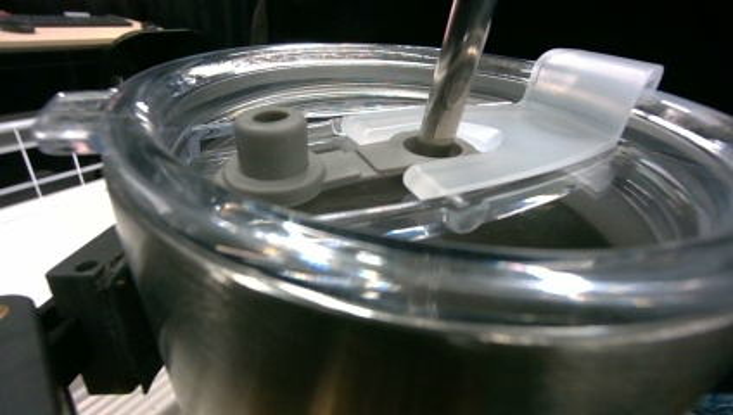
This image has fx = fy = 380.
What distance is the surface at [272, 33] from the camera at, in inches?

Around 55.4 in.

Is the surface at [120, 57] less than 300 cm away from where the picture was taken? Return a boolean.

true

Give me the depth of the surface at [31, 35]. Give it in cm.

121.3 cm from the camera.

